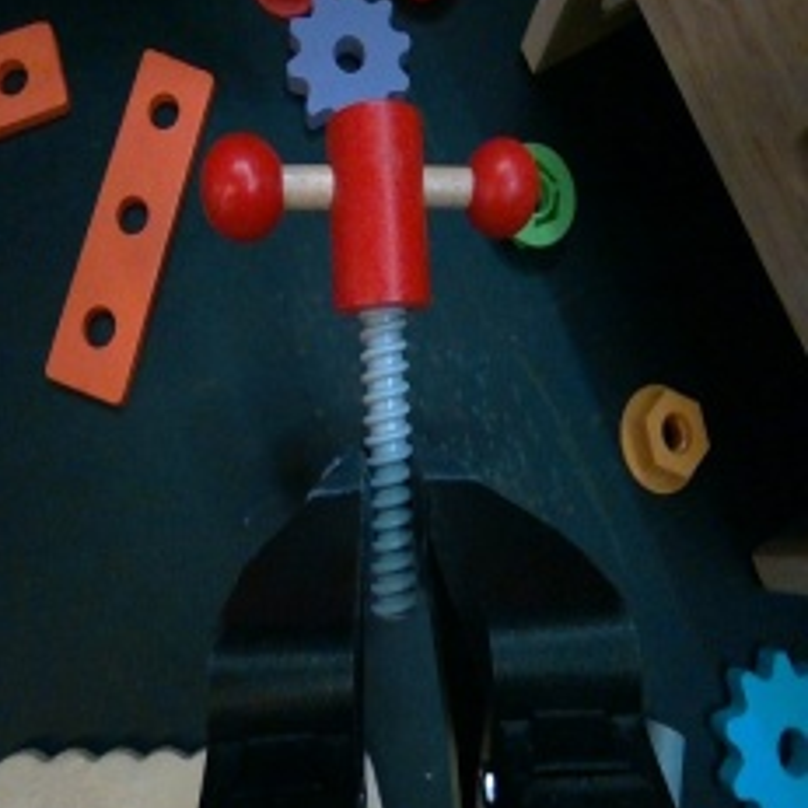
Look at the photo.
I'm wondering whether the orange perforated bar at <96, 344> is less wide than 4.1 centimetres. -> Yes.
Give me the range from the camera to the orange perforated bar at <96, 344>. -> About 21.2 centimetres.
